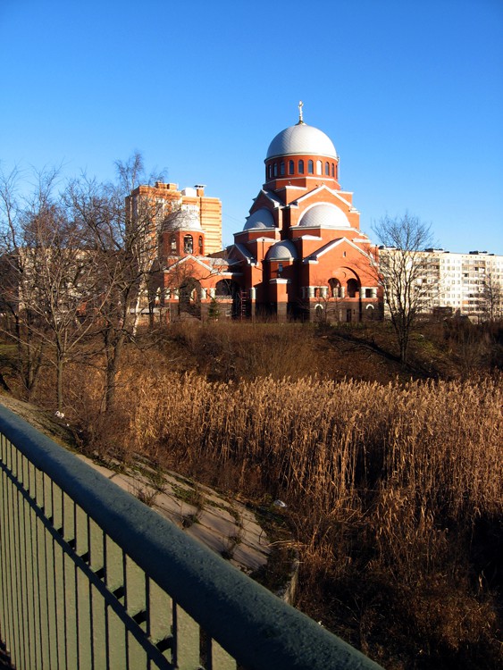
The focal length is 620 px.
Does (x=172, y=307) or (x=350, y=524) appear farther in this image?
(x=172, y=307)

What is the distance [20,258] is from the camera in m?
14.0

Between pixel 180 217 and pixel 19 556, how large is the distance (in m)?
17.4

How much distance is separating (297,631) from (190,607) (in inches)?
9.2

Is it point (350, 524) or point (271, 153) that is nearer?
point (350, 524)

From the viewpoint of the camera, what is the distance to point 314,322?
29703 mm

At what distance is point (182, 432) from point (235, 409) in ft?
3.20

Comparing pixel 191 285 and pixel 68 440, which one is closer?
pixel 68 440

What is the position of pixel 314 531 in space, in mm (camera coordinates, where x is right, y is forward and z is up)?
(686, 6801, -2151)

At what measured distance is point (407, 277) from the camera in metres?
28.9

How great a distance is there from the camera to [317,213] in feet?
127

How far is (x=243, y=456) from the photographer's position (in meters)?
9.72

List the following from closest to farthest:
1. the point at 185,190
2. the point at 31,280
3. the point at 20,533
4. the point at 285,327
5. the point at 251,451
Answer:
the point at 20,533, the point at 251,451, the point at 31,280, the point at 285,327, the point at 185,190

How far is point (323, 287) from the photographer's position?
36.2m

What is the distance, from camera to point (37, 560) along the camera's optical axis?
2.43 meters

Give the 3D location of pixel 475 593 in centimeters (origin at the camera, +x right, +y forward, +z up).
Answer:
(224, 621, -259)

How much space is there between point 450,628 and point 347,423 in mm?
4145

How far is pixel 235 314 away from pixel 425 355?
47.6 ft

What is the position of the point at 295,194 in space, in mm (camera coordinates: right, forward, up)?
(2817, 39906, 9056)

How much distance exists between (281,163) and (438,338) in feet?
62.7

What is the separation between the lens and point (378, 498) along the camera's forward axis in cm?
743

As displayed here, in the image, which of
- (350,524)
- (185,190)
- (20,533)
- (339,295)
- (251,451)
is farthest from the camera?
(185,190)

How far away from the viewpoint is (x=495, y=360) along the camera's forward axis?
24328 millimetres
